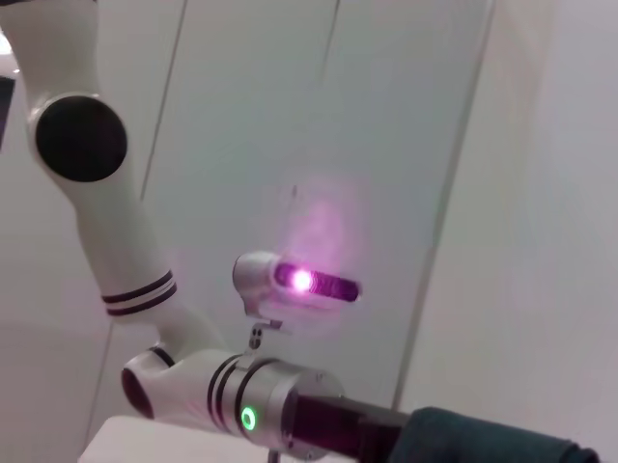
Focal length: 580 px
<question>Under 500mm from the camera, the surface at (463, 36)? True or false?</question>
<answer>False</answer>
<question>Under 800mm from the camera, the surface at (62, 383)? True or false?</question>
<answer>False</answer>
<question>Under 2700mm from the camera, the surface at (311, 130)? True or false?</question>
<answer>True</answer>
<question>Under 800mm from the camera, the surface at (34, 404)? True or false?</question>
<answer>False</answer>
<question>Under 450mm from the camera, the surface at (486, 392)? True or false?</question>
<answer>False</answer>
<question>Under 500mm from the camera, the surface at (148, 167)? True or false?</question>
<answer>False</answer>
